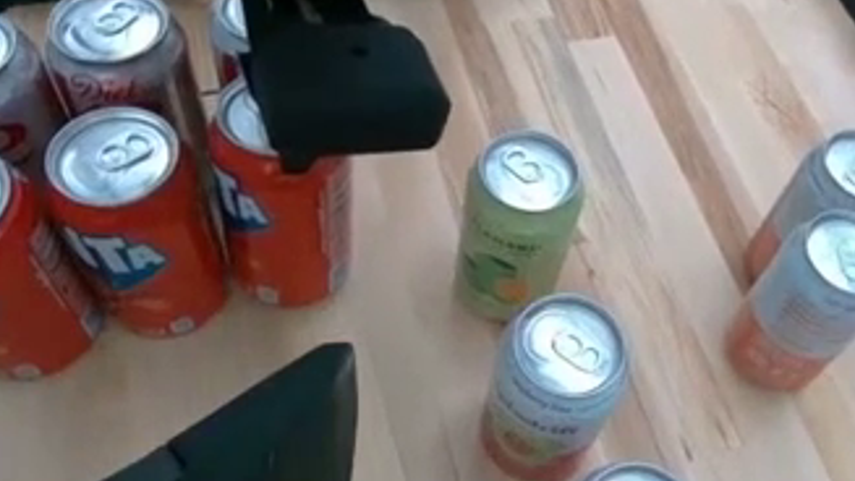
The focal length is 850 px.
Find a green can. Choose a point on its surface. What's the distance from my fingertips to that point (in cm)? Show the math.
Where the fingertips would meet: pixel (625, 384), depth ≈ 10.9 cm
Green can: pixel (521, 210), depth ≈ 44.9 cm
Forward = object depth − fingertip depth = 44.9 − 10.9 = 34.0 cm
Right of the fingertips ≈ -2.2 cm
Down from the fingertips ≈ -3.5 cm
Straight-line distance = √(forward² + right² + down²) = √(34.0² + (-2.2)² + (-3.5)²) = 34.3 cm
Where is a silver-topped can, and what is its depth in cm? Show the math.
Pixel: (563, 356)
Edge pixels: (496, 374), (618, 404)
Size in pixels = √((618 − 496)² + (404 − 374)²) = 126 px
True size ≈ 6.2 cm
Depth = focal length × true size / size in pixels = 850 × 6.2 / 126 = 41.8 cm
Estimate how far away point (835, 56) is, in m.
0.728
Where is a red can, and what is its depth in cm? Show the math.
Pixel: (283, 207)
Edge pixels: (218, 193), (349, 193)
Size in pixels = 349 − 218 = 131 px
True size ≈ 6.2 cm
Depth = focal length × true size / size in pixels = 850 × 6.2 / 131 = 40.2 cm
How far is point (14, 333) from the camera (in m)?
0.394
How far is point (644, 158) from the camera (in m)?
0.635
